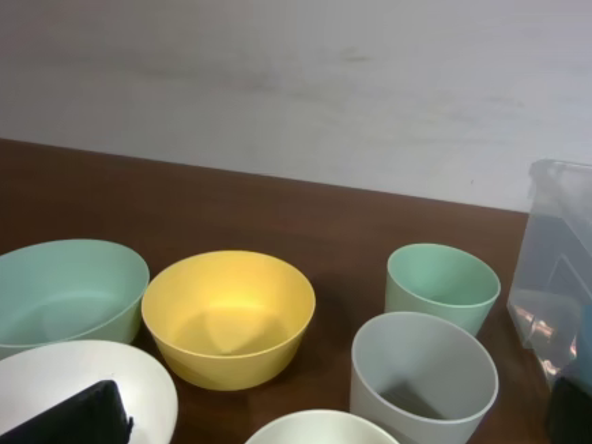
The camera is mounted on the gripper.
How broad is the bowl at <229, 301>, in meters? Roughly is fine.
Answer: Approximately 0.11 meters
